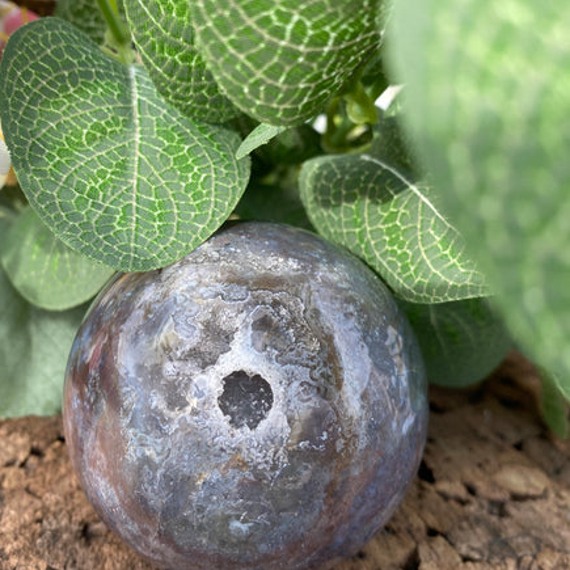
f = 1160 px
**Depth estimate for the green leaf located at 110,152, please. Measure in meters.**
It's about 0.207 m away.

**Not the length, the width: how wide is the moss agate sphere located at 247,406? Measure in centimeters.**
About 6.2 cm.

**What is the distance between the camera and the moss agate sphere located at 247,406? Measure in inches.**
Roughly 7.6 in from the viewpoint.

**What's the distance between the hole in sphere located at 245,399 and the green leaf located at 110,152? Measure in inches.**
It's about 2.0 in.

